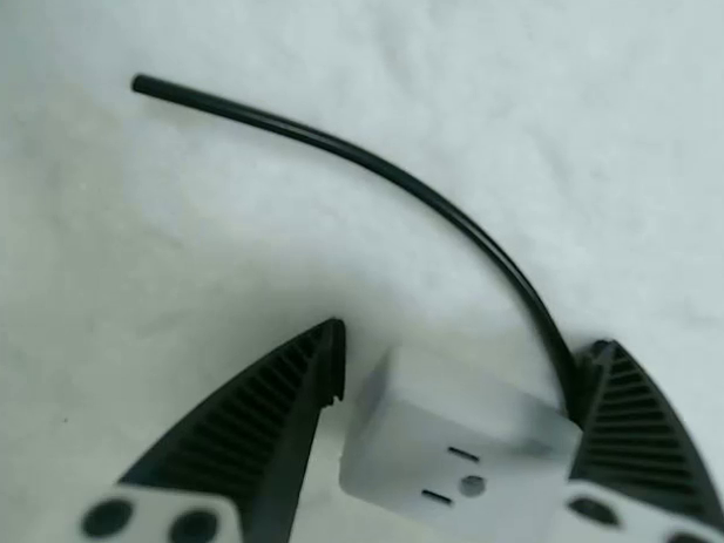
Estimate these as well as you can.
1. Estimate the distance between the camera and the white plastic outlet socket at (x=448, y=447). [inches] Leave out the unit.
4.2
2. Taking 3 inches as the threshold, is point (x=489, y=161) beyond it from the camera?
Yes.
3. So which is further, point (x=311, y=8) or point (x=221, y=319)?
point (x=221, y=319)
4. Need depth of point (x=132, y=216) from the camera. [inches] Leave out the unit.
4.6
